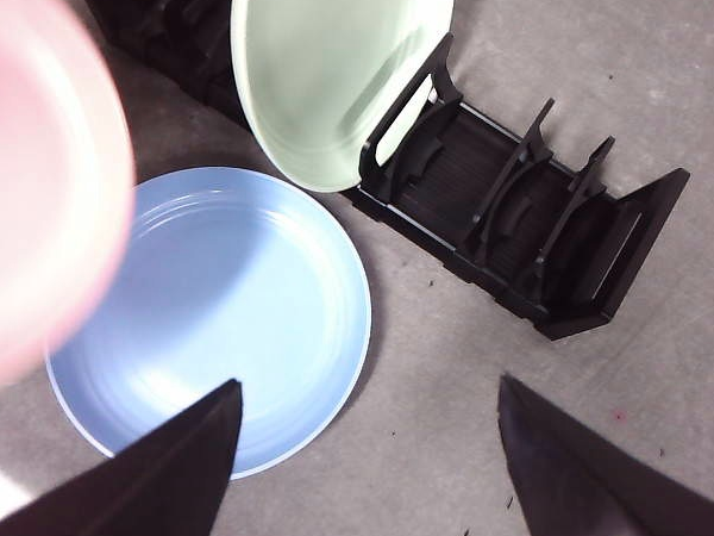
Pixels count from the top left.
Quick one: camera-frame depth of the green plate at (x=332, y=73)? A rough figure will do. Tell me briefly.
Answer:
Close to 35cm.
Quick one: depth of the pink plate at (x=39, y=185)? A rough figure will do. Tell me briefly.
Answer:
Close to 25cm.
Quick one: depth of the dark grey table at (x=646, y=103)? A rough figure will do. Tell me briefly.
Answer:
Close to 44cm.
